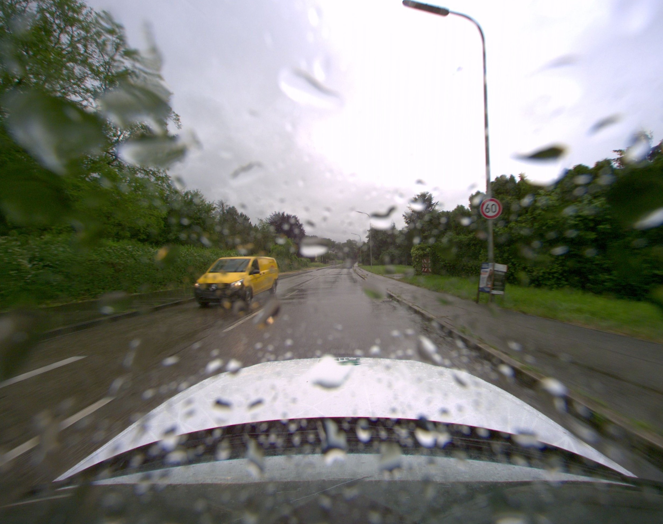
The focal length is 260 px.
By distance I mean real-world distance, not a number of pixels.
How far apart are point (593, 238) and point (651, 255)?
2013mm

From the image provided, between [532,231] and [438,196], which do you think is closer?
[438,196]

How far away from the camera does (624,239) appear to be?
7.47m

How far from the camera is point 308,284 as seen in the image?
1825 cm

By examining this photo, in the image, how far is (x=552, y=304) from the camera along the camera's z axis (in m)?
5.95

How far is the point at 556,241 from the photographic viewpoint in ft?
30.6

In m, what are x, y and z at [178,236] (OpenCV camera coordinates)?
(-12.37, -2.05, 21.15)

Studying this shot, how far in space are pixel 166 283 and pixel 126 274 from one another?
250cm

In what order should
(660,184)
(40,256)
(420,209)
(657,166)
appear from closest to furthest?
(660,184)
(657,166)
(40,256)
(420,209)

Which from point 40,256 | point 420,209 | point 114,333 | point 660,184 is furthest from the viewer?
point 420,209

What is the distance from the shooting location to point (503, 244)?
12168mm

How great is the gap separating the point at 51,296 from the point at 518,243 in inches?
722

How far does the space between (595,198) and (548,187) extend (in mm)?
2266

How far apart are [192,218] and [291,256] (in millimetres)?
25116

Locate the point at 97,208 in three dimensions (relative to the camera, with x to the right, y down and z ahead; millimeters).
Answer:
(-11505, -2615, 12900)

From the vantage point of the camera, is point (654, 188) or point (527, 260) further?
point (527, 260)

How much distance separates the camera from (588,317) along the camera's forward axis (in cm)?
509

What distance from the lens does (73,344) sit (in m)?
5.28

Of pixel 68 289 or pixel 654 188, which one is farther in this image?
pixel 68 289

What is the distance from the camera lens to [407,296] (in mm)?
10024

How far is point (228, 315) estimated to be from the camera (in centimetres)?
982

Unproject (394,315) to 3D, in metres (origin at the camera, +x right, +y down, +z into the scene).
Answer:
(1.82, 1.49, 7.36)

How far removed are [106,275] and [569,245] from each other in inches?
725
